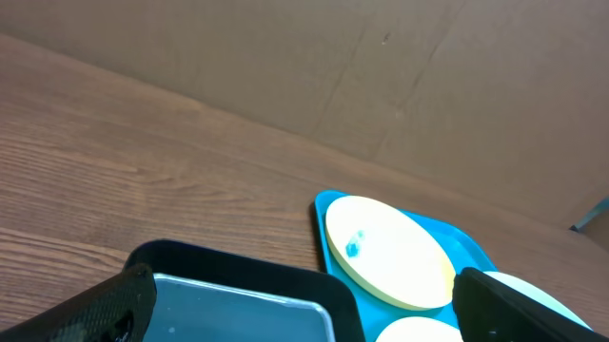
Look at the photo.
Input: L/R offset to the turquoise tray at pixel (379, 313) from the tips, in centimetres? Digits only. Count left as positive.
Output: -7.7
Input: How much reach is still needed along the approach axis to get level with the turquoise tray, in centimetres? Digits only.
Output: 15.3
